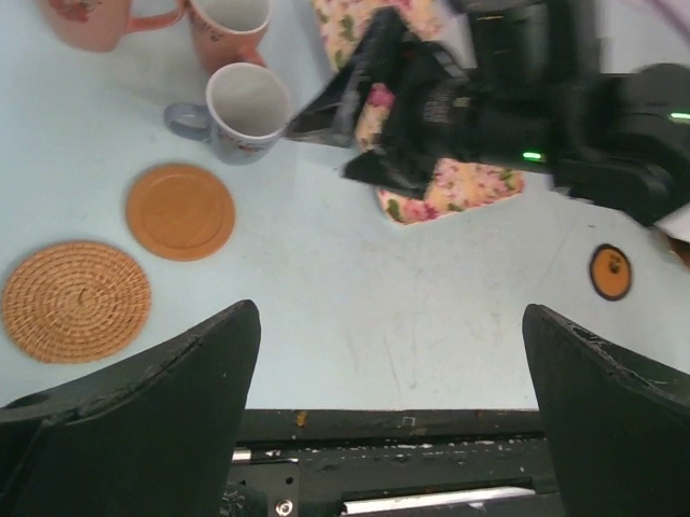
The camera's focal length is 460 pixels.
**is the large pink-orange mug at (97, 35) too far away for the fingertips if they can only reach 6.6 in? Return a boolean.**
true

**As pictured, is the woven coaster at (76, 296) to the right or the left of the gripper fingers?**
left

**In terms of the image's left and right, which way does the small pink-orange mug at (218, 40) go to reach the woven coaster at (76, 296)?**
left

